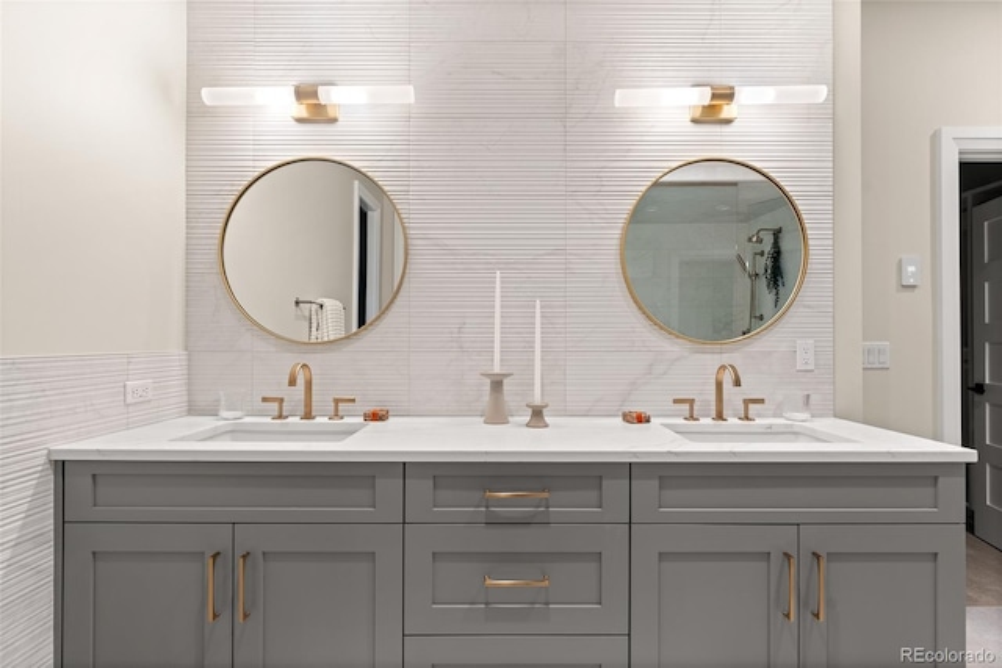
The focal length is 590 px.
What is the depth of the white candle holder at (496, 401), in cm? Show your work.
Endpoints: (496, 371), (496, 424)
Actual size ~ 17.4 cm
Apparent size = 424 - 371 = 53 px
Depth = focal length * actual size / apparent size = 590 * 17.4 / 53 = 193.7 cm
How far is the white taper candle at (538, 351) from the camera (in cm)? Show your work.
Endpoints: (537, 299), (537, 403)
Actual size ~ 32.7 cm
Apparent size = 403 - 299 = 104 px
Depth = focal length * actual size / apparent size = 590 * 32.7 / 104 = 185.5 cm
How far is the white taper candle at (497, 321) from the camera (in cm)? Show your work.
Endpoints: (499, 270), (496, 370)
Actual size ~ 32.0 cm
Apparent size = sqrt((499 - 496)**2 + (370 - 270)**2) = 100 px
Depth = focal length * actual size / apparent size = 590 * 32.0 / 100 = 188.8 cm
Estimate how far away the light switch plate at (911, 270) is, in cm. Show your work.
Endpoints: (909, 255), (910, 288)
Actual size ~ 12.7 cm
Apparent size = sqrt((910 - 909)**2 + (288 - 255)**2) = 33 px
Depth = focal length * actual size / apparent size = 590 * 12.7 / 33 = 227.1 cm
